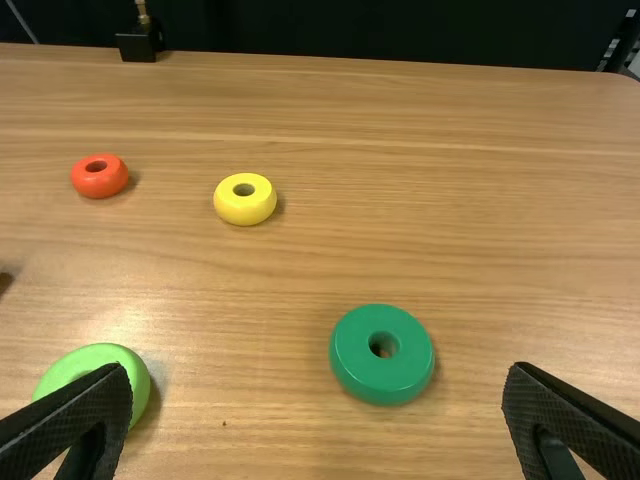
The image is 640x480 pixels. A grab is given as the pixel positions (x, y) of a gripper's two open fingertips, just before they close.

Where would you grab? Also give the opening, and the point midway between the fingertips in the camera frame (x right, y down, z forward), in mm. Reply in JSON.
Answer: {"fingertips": [[313, 336], [448, 386]], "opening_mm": 79, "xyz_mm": [37, 67, 219]}

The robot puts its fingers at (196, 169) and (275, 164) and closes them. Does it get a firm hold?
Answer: No

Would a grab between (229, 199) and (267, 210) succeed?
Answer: No

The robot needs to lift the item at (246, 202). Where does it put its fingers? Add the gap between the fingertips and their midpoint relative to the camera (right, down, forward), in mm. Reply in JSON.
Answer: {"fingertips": [[202, 209], [289, 201]], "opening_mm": 69, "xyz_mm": [-53, -29, 310]}

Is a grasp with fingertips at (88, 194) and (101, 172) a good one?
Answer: No

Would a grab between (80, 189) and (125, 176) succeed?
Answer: No

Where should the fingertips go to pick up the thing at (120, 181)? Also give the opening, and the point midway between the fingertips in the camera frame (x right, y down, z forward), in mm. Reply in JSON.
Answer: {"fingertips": [[62, 194], [142, 171]], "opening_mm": 64, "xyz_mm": [-177, -50, 325]}

